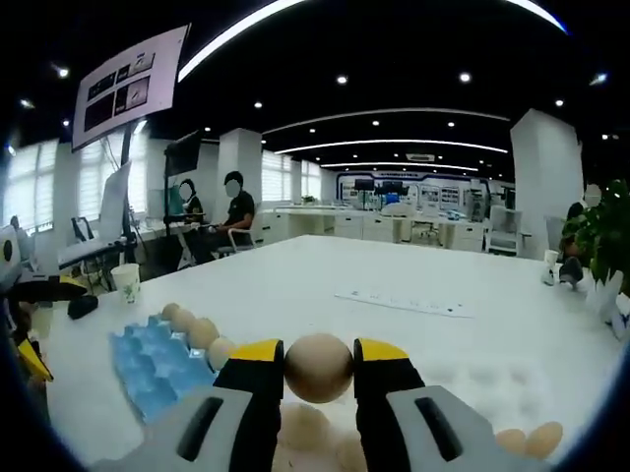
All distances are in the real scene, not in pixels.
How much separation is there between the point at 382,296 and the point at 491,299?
0.269m

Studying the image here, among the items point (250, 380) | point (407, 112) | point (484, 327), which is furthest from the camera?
point (407, 112)

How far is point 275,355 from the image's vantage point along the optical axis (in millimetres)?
82

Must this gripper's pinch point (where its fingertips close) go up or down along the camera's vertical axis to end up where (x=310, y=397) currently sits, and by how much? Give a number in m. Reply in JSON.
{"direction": "down", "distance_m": 0.026}

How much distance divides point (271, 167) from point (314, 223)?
2988 millimetres

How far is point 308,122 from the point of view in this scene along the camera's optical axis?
3915 millimetres

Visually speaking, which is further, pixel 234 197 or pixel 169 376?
pixel 234 197

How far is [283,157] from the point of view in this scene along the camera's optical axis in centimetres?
597.9

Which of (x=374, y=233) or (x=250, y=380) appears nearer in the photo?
(x=250, y=380)

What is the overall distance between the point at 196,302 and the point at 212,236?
176.5 cm

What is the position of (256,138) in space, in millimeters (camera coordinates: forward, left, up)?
(4208, 1437, 2451)

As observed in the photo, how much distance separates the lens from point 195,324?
0.684ft

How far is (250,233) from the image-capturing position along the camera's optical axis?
83.31 inches

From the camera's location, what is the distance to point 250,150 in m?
4.130

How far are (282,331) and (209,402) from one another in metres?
0.263

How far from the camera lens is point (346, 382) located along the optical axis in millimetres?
92

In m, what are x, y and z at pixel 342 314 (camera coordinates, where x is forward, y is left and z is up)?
(0.349, -0.041, -0.123)

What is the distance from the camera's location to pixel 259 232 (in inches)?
136.91

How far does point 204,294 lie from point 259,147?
4754mm

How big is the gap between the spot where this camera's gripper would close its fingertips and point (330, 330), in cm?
18.8

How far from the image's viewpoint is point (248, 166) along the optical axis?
13.697 feet

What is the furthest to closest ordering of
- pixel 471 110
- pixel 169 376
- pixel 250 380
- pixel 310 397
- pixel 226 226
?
pixel 471 110 > pixel 226 226 > pixel 169 376 > pixel 310 397 > pixel 250 380

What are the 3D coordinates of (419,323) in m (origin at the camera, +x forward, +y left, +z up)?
(0.301, -0.169, -0.133)

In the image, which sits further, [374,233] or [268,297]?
[374,233]

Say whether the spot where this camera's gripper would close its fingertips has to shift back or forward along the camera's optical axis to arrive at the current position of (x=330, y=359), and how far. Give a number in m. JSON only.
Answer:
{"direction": "back", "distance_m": 0.036}

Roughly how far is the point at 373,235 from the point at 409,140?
3.303 m

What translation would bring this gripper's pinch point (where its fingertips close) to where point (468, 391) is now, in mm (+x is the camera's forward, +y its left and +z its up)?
(13, -155, -110)
